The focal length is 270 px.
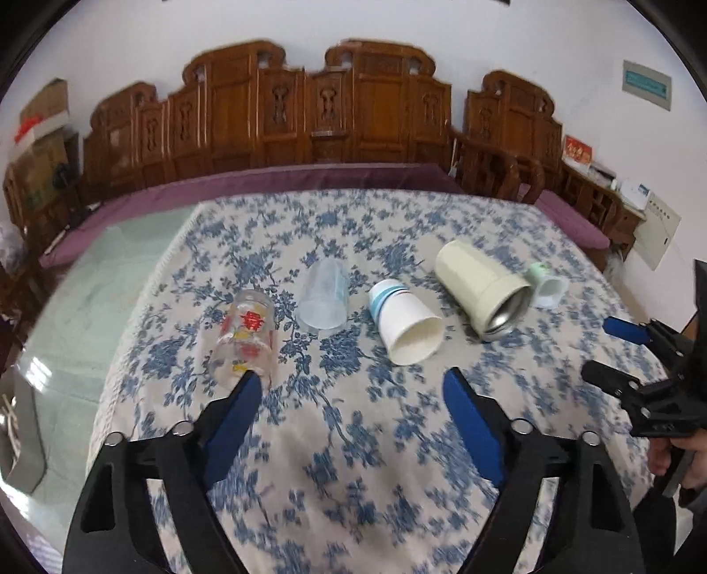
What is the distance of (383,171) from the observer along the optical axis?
1069 mm

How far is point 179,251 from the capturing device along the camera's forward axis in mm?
438

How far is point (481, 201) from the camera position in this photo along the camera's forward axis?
660 millimetres

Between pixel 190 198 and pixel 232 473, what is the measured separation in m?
1.039

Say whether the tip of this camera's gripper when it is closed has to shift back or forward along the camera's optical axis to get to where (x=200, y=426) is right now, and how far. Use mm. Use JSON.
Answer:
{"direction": "back", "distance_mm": 59}

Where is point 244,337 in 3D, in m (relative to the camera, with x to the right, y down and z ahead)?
(-0.105, 0.036, 0.245)

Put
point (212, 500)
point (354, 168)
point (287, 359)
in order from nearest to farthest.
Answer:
point (212, 500) < point (287, 359) < point (354, 168)

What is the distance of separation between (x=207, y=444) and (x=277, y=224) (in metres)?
0.497

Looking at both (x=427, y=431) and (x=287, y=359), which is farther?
(x=287, y=359)

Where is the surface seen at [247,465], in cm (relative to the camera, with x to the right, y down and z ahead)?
(-9.9, 15.6, 20.8)

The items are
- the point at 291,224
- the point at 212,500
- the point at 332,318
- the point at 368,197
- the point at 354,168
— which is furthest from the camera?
the point at 354,168

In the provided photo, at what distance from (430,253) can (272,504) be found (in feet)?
1.430

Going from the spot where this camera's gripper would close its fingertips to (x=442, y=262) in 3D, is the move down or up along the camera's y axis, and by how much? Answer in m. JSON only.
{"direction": "up", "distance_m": 0.087}

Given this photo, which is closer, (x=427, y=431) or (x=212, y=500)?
(x=212, y=500)

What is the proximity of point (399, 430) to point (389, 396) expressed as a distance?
4.0cm

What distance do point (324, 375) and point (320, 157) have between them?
112.1cm

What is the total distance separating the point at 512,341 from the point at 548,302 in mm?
129

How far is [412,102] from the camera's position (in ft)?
3.325

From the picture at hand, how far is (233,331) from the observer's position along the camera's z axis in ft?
0.815

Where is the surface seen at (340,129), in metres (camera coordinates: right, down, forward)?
(-0.055, -0.782, 1.065)

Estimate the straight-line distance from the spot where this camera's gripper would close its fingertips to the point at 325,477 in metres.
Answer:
0.151

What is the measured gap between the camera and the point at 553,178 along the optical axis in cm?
120.1

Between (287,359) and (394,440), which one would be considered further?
(287,359)

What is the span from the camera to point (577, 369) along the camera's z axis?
289 mm

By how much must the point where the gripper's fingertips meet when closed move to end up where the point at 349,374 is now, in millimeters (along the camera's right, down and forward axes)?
(-4, 46, 159)

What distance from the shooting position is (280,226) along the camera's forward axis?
502 mm

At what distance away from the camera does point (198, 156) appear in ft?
3.386
